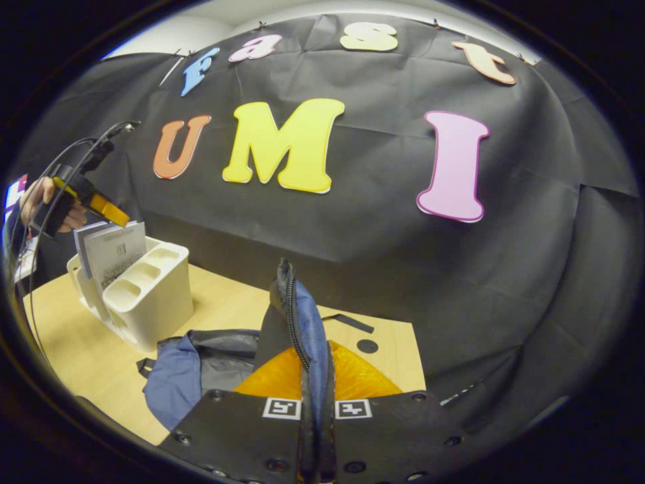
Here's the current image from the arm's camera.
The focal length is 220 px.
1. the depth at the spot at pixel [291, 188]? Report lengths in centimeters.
approximately 57.6 centimeters
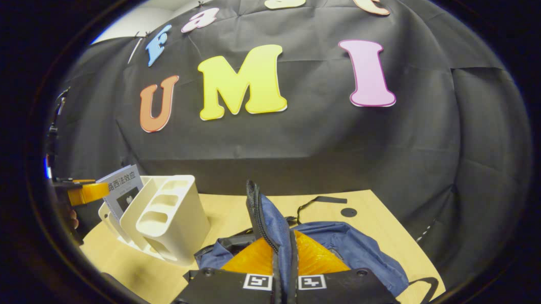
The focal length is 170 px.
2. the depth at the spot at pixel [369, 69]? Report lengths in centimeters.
approximately 43.1 centimeters
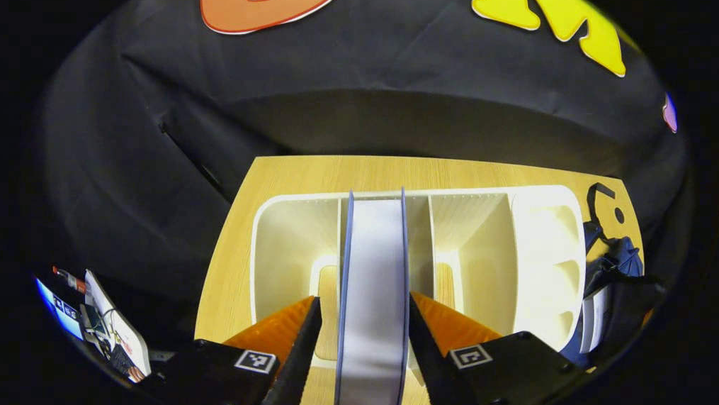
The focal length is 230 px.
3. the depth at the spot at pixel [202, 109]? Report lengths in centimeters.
approximately 36.7 centimeters
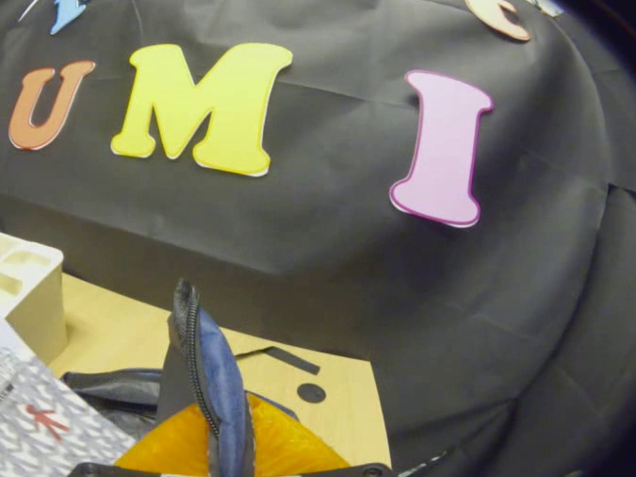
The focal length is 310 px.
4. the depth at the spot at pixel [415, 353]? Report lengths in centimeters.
approximately 59.2 centimeters
